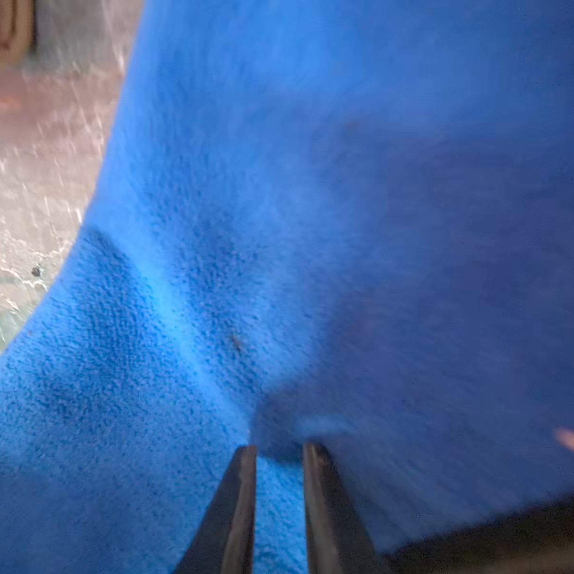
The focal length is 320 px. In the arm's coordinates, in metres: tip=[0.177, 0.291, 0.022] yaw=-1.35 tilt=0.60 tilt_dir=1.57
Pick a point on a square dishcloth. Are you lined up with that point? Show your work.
Square dishcloth: at (318, 198)
Going straight down, the gripper lands at: (284, 457)
Error right in the picture ≈ 0.006 m
Error up in the picture ≈ 0.072 m
Picture right, in the arm's axes = (cos(yaw), sin(yaw)) = (cos(-1.35), sin(-1.35)) = (0.219, -0.976)
Picture up, in the arm's axes = (-sin(yaw), cos(yaw)) = (0.976, 0.219)
Move = error right · picture right + error up · picture up = 0.006 · (0.219, -0.976) + 0.072 · (0.976, 0.219) = (0.072, 0.010) m
Target = tip + move = (0.177, 0.291) + (0.072, 0.010) = (0.249, 0.301) m
Distance to move = √(0.072² + 0.010²) = 0.073 m
Lined up (within 0.02 m)? 0.073 ≥ 0.02, so no
